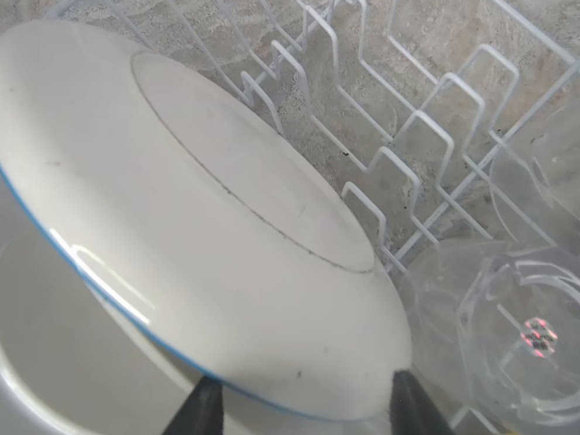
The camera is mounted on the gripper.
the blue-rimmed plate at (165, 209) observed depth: 9.7 centimetres
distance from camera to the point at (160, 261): 8.9 centimetres
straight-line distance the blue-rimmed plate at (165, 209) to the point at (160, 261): 1.4 centimetres
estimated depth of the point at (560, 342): 15.1 centimetres
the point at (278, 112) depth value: 29.1 centimetres
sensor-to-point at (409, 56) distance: 28.3 centimetres
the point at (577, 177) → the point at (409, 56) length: 15.5 centimetres
